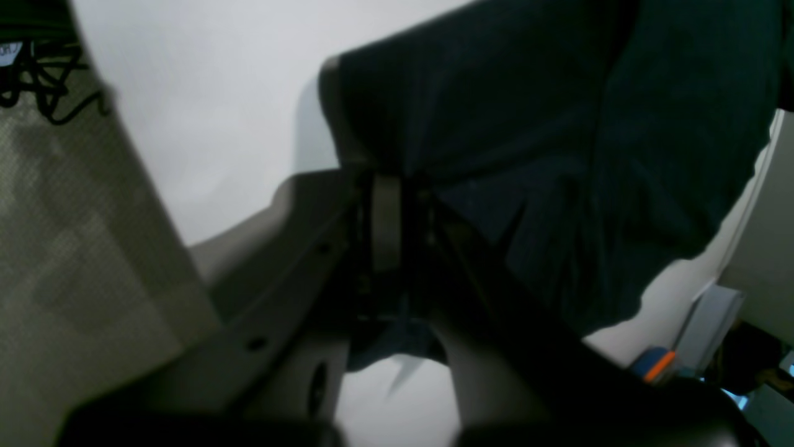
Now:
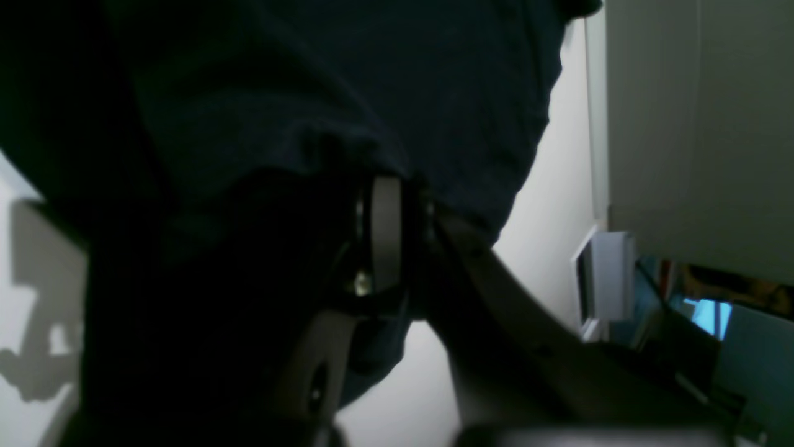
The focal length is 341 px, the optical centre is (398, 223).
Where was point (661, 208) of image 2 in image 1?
[777, 282]
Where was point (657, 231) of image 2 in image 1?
[763, 301]
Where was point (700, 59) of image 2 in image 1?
out of view
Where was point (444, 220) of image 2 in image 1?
on the gripper
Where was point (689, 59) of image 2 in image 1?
out of view
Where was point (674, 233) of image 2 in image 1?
[779, 306]
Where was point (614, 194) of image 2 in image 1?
[737, 257]
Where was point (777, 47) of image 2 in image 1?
out of view
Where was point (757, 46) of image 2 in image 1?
out of view
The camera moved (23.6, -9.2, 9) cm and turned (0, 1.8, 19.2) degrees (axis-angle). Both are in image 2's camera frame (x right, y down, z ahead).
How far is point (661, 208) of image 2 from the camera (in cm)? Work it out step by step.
In image 1: (777, 282)
Lens distortion: too large to triangulate
Depth ≈ 49.1 cm
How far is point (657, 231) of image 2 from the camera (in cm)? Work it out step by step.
In image 1: (763, 301)
Lens distortion: too large to triangulate
Depth ≈ 51.5 cm
